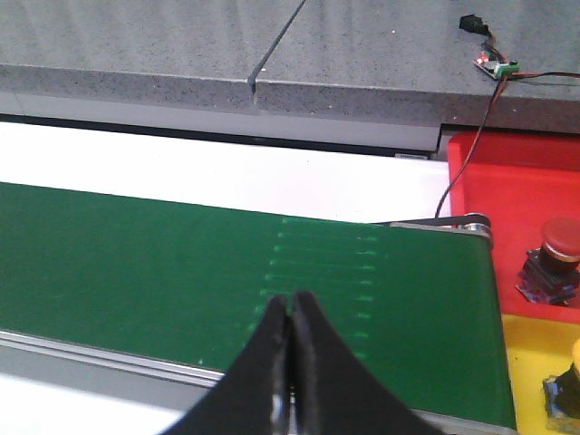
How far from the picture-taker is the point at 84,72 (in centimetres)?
56.9

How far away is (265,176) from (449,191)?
212 mm

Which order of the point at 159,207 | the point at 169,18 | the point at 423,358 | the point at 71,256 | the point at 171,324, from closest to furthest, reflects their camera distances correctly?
the point at 423,358
the point at 171,324
the point at 71,256
the point at 159,207
the point at 169,18

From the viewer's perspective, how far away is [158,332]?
0.306 m

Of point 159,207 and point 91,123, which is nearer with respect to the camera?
point 159,207

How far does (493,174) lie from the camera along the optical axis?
519 mm

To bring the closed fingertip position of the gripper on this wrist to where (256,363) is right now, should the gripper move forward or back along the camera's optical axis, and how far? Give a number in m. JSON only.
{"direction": "back", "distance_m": 0.035}

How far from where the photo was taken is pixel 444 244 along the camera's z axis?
0.350 m

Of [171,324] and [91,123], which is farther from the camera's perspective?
[91,123]

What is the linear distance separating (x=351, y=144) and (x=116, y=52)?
33.6cm

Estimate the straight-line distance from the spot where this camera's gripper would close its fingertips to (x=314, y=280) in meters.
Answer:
0.216

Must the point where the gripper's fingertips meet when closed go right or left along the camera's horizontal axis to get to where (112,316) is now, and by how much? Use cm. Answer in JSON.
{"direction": "left", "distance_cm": 12.6}

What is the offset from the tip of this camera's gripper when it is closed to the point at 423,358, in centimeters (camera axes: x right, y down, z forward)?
(8.2, 6.3, 16.5)

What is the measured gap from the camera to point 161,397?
346mm

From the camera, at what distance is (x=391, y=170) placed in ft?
1.764

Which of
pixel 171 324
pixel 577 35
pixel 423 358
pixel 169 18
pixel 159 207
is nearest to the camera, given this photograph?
pixel 423 358

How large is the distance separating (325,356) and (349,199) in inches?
16.79

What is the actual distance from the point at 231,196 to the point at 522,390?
33.7 cm

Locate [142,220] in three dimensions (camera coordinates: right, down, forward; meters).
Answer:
(-0.126, 0.012, 0.390)

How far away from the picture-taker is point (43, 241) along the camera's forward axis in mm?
380

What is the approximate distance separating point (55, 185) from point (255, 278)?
347 millimetres

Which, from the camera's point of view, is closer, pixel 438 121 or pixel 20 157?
pixel 438 121

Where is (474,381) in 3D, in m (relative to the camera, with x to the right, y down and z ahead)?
(0.111, 0.104, 0.268)

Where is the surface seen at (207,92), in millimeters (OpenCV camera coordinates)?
(-96, -139, 543)

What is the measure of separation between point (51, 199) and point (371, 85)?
347 millimetres

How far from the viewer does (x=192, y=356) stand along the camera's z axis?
29.1 cm

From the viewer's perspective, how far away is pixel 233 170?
1.823ft
